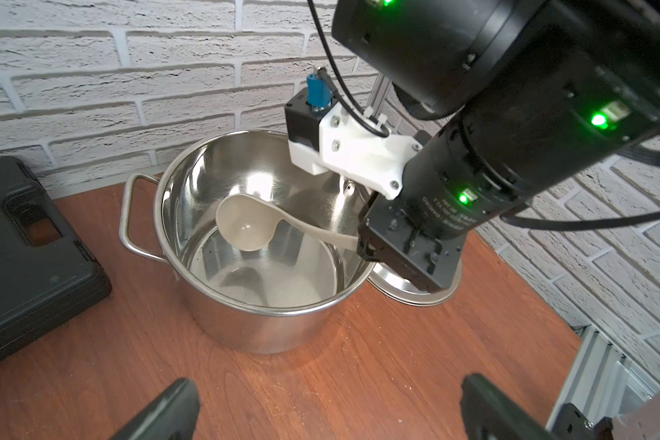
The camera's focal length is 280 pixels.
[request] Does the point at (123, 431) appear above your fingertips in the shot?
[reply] no
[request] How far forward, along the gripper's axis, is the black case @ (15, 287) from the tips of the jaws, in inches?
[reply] 7.1
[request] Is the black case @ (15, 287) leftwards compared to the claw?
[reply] yes
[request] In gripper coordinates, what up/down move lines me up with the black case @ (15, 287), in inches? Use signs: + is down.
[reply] 4.1
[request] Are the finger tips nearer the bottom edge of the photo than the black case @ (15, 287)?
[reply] yes
